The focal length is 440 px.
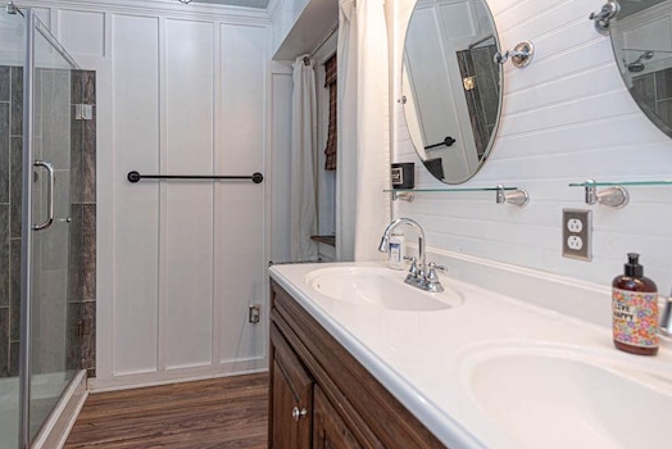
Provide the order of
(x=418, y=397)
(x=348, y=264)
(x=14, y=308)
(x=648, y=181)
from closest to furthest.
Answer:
(x=418, y=397)
(x=648, y=181)
(x=348, y=264)
(x=14, y=308)

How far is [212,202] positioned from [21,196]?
1038 millimetres

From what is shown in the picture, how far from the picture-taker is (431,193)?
161 cm

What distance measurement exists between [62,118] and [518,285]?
2353 mm

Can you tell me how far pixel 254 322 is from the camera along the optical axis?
2977mm

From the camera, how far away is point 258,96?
2.92 meters

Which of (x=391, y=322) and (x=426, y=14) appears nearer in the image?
(x=391, y=322)

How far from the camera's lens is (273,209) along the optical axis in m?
2.98

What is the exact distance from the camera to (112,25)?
266 centimetres

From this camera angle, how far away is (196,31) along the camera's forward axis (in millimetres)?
2798

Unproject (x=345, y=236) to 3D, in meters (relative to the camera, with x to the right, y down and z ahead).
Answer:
(0.05, 0.05, 2.01)

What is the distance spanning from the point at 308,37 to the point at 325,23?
22cm

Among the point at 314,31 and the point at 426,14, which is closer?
the point at 426,14

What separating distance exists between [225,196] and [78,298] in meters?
1.02

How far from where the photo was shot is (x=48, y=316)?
2.25m

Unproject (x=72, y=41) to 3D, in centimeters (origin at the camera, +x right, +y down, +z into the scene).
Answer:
(-154, -107, 262)

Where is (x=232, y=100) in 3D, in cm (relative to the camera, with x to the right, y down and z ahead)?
(-67, -81, 288)

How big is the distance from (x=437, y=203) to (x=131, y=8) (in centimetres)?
230

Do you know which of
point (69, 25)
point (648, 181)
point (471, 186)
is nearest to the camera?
point (648, 181)

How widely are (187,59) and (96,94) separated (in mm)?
567

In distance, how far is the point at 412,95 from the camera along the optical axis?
5.55ft

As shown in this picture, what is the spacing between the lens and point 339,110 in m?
2.09

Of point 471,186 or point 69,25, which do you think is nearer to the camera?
point 471,186
